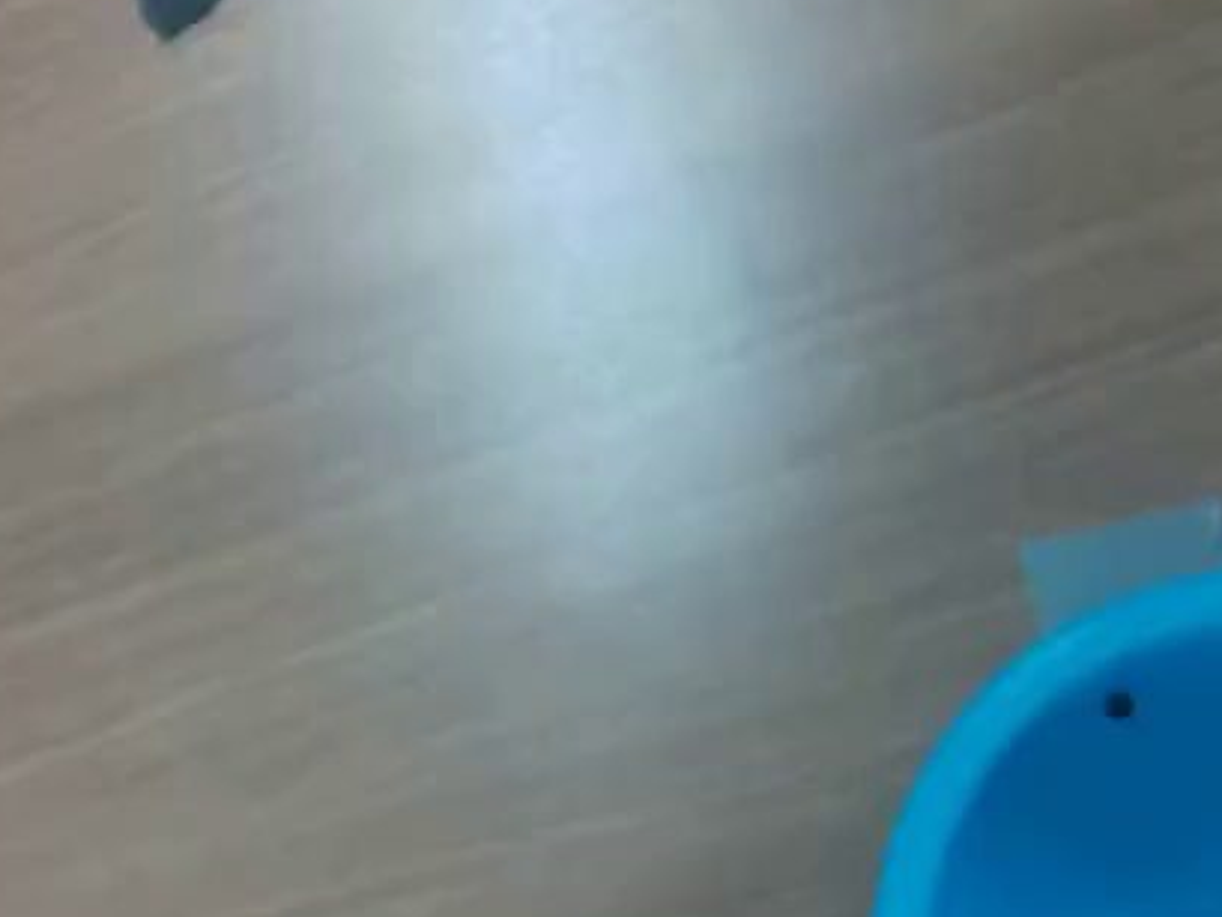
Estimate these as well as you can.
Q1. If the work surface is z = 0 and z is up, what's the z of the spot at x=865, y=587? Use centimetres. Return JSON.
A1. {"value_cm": 0}

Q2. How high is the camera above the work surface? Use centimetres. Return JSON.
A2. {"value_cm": 31}

